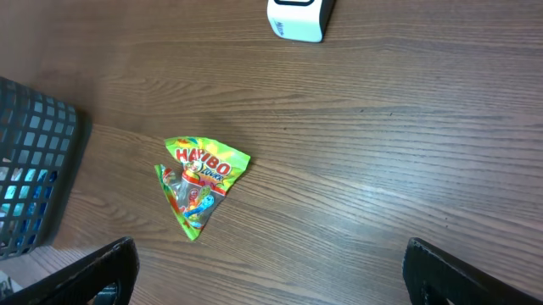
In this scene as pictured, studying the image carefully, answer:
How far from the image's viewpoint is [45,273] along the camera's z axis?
634 millimetres

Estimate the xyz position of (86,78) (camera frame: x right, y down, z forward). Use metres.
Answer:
(-0.472, -0.189, 0.708)

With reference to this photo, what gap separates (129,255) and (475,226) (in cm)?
38.0

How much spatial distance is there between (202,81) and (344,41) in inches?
10.84

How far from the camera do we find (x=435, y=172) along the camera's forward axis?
13.91 inches

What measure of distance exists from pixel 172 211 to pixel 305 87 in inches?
13.03

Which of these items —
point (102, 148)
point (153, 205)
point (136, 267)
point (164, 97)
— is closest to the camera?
point (136, 267)

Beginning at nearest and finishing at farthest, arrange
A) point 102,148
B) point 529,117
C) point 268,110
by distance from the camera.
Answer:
1. point 529,117
2. point 268,110
3. point 102,148

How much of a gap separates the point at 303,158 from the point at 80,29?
76.3 centimetres

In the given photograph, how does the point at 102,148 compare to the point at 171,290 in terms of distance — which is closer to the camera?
the point at 171,290

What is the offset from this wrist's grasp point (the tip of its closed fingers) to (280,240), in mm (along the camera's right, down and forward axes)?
(18, 102, 326)

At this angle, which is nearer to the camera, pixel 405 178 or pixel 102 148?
pixel 405 178

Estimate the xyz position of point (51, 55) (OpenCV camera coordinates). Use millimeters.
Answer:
(-643, -283, 805)

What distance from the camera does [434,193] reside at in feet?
1.146

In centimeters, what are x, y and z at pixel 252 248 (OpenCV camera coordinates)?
(-2.6, 15.5, 43.7)

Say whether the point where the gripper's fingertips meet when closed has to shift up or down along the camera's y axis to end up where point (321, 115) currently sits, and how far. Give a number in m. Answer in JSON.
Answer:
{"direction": "up", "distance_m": 0.090}

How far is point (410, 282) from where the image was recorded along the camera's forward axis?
3.59 inches

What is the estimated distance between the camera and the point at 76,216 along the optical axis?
624mm

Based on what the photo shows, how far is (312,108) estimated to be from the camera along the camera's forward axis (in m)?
0.438

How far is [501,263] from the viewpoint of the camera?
1.019 ft

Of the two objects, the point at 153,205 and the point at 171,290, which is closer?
the point at 171,290

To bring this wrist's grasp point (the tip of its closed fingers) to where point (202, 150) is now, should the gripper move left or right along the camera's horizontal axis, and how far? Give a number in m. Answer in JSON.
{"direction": "left", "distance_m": 0.109}

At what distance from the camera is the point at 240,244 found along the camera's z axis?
0.446m

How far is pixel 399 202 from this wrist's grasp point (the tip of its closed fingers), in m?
0.322

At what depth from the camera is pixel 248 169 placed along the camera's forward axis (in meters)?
0.466

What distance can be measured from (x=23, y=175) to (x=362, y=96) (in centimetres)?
66.4

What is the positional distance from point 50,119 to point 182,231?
0.365 metres
